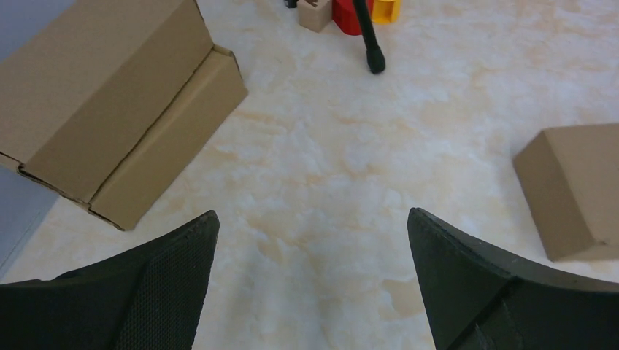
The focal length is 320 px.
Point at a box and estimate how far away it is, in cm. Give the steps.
Pixel: (566, 164)
Endpoints: (565, 127), (568, 259)
Size in the image = √((568 - 565)² + (259 - 127)²) = 132 px
Physical size ≈ 9.8 cm
Distance = focal length × physical size / size in the image = 320 × 9.8 / 132 = 23.8 cm
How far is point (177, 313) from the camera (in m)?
0.102
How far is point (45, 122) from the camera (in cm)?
19.9
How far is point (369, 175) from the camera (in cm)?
28.6
